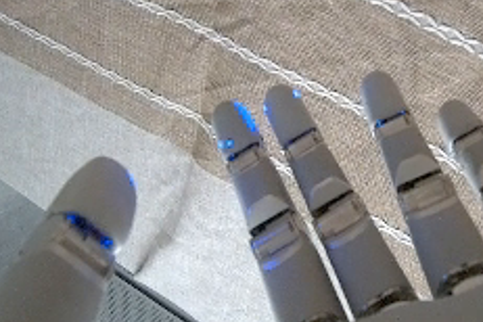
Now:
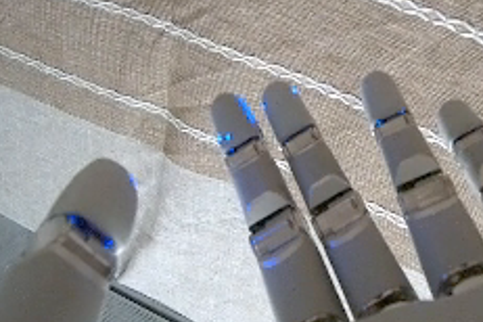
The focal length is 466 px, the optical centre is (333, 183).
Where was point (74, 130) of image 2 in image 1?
[105, 124]
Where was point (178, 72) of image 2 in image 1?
[215, 78]
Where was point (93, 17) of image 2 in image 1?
[136, 16]
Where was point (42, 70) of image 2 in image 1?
[82, 62]
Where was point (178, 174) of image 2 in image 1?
[205, 179]
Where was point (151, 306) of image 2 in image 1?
[162, 300]
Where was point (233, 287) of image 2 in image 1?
[248, 297]
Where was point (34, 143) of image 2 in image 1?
[66, 132]
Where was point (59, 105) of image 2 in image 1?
[94, 99]
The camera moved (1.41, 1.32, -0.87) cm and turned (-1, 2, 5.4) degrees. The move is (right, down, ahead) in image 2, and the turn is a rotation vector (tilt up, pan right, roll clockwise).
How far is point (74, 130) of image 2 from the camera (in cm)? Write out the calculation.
In image 1: (105, 124)
Lens distortion: small, but non-square pixels can throw off triangulation
Depth ≈ 68.5 cm
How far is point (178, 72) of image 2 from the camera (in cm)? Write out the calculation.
In image 1: (215, 78)
Lens distortion: small, but non-square pixels can throw off triangulation
Depth ≈ 57.8 cm
